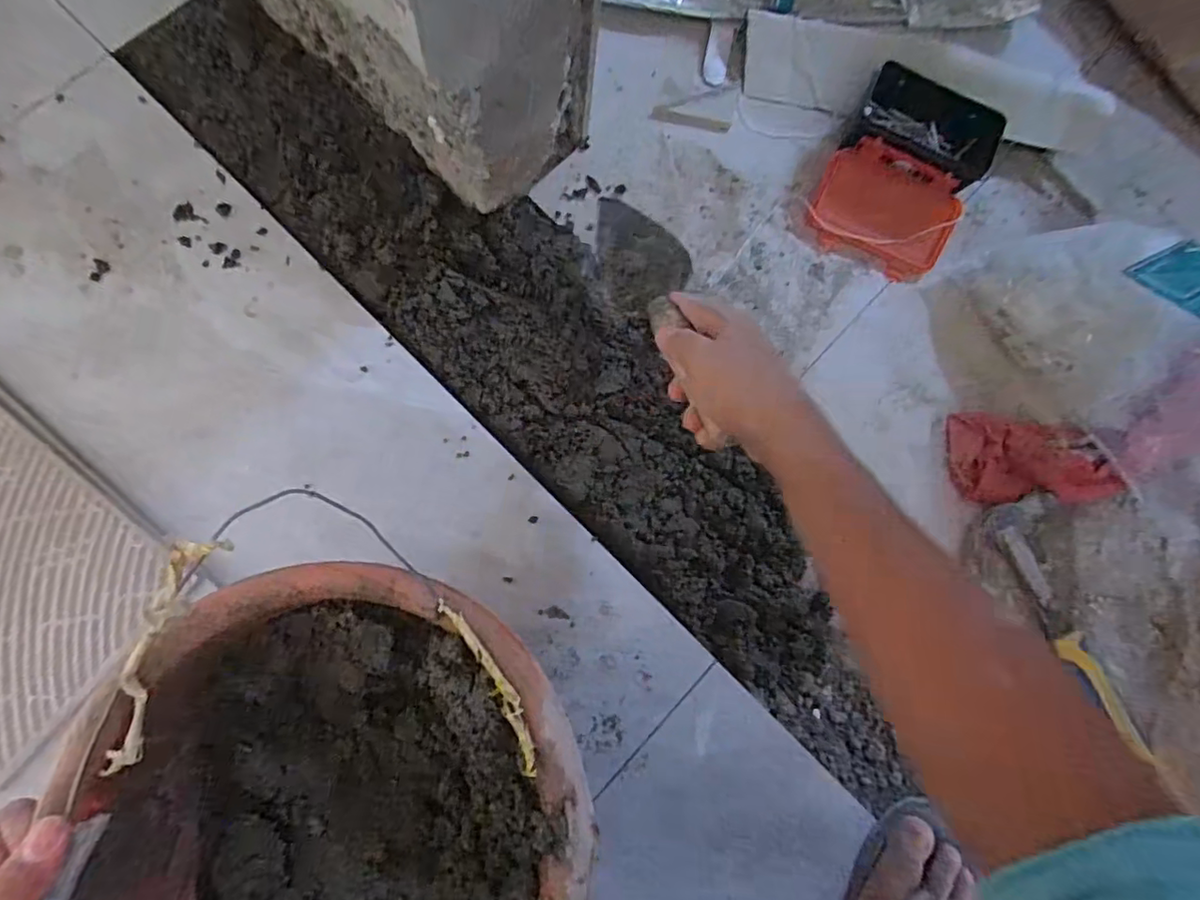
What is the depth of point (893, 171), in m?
0.564
